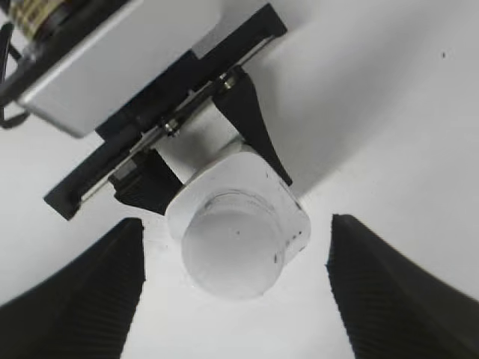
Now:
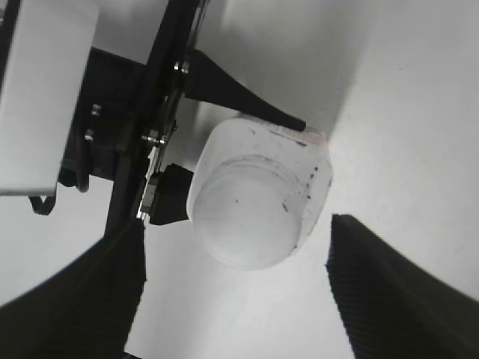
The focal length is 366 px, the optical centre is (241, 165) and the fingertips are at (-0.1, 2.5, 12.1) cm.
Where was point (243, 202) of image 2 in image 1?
[242, 236]
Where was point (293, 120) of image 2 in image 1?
[285, 175]
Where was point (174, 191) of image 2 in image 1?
[156, 179]
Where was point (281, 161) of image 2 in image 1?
[278, 212]
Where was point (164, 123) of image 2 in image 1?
[185, 118]
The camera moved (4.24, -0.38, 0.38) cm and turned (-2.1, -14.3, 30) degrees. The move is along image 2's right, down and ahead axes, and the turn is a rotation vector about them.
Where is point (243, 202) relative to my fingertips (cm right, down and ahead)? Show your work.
In image 1: (242, 236)
Lens distortion: small
Without the rotation = (242, 236) rotated by (2.1, 14.3, -30) degrees = (365, 191)
Parallax in x = 365 - 243 = 122 px
Pixels from centre = 365 - 241 = 124 px
Depth = (focal length × move right - pixels from centre × move ahead) / parallax = (366 × 4.24 - 124 × 0.38) / 122 = (1551.84 - 47.12) / 122 = 1504.72 / 122 = 12.3 cm
Right of the camera = (x - centre x) × depth / focal length = (243 - 241) × 12.3 / 366 = 0.1 cm
Down from the camera = (y - centre y) × depth / focal length = (202 - 165) × 12.3 / 366 = 1.2 cm
From the fingertips = (right, down, depth) - fingertips = (0.1, 1.2, 12.3) - (-0.1, 2.5, 12.1) = (0.2, -1.3, 0.2) cm
Between the fingers? maybe
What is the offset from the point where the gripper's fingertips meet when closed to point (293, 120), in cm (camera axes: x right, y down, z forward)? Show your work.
In image 1: (285, 175)
Lens distortion: small
Without the rotation = (285, 175) rotated by (2.1, 14.3, -30) degrees = (374, 113)
Parallax in x = 374 - 293 = 81 px
Pixels from centre = 374 - 241 = 133 px
Depth = (focal length × move right - pixels from centre × move ahead) / parallax = (366 × 4.24 - 133 × 0.38) / 81 = (1551.84 - 50.54) / 81 = 1501.3 / 81 = 18.5 cm
Right of the camera = (x - centre x) × depth / focal length = (293 - 241) × 18.5 / 366 = 2.6 cm
Down from the camera = (y - centre y) × depth / focal length = (120 - 165) × 18.5 / 366 = -2.3 cm
From the fingertips = (right, down, depth) - fingertips = (2.6, -2.3, 18.5) - (-0.1, 2.5, 12.1) = (2.7, -4.8, 6.4) cm
Between the fingers? no
